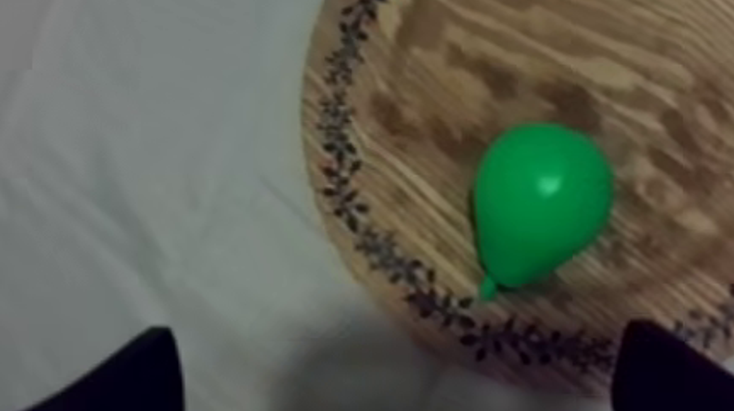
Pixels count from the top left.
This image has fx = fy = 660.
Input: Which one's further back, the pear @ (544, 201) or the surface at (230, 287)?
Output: The surface at (230, 287)
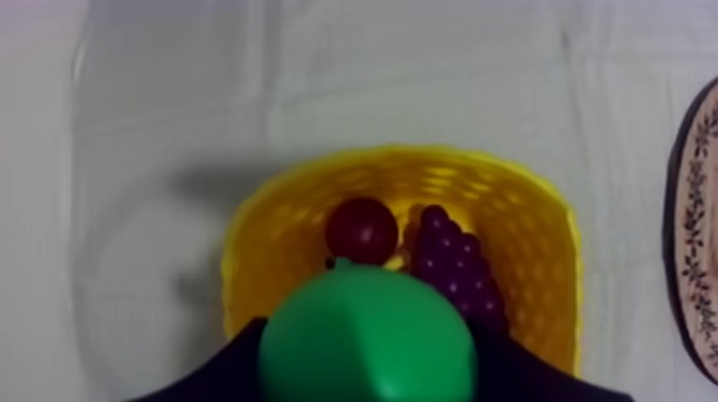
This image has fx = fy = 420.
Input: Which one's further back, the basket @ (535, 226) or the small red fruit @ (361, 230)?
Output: The small red fruit
